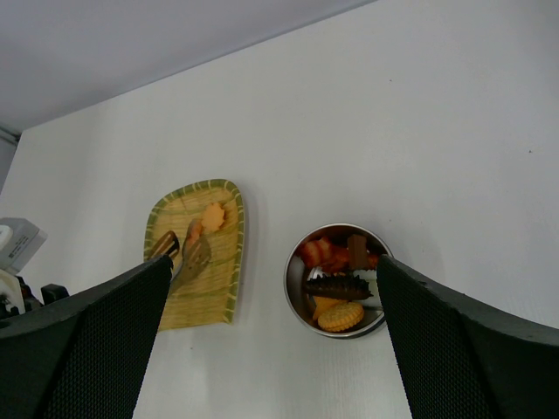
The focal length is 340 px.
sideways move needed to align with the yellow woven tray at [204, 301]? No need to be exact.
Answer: It comes to 9 cm to the left.
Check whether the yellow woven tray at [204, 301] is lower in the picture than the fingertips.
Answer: Yes.
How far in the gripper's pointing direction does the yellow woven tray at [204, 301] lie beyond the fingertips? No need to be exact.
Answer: It's 12 cm.
